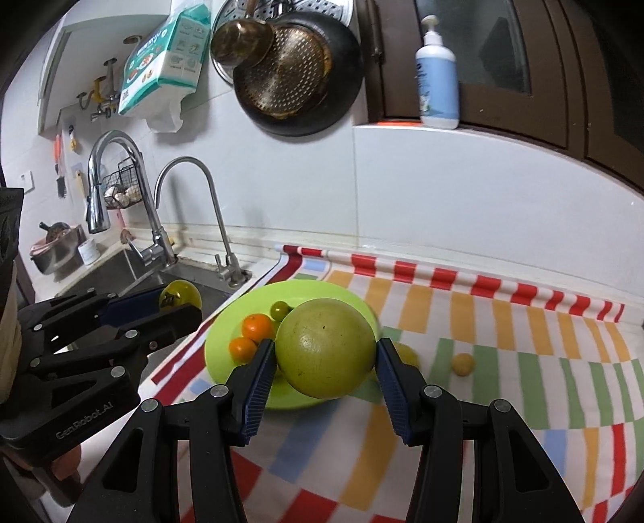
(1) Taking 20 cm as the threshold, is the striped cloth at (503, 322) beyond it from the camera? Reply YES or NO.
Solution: YES
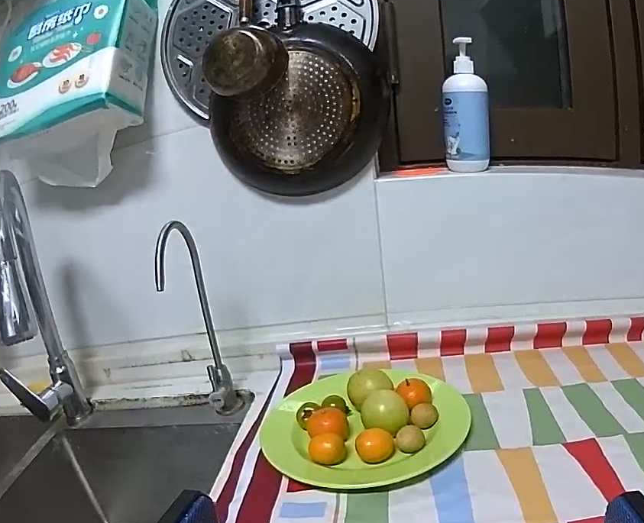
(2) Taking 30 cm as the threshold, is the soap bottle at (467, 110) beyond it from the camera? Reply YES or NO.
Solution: YES
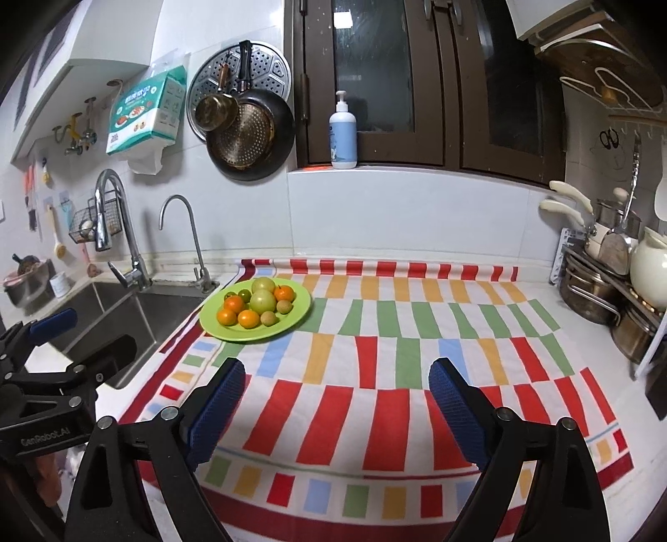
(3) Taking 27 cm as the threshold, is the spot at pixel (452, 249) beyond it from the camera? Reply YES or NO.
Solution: YES
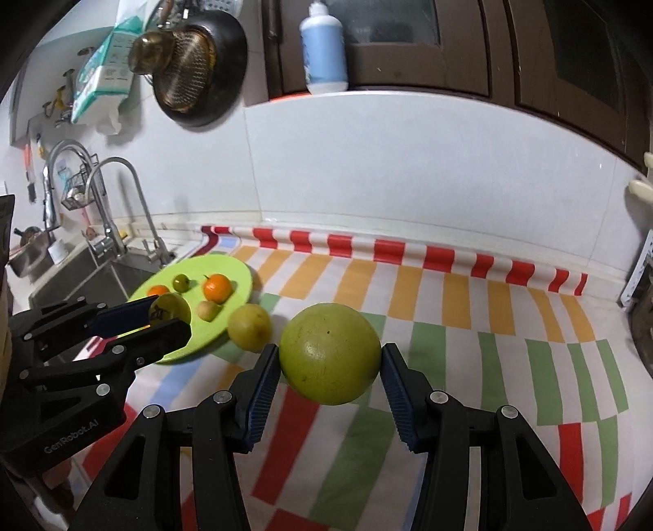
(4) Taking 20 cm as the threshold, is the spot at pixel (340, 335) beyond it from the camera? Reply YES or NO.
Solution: NO
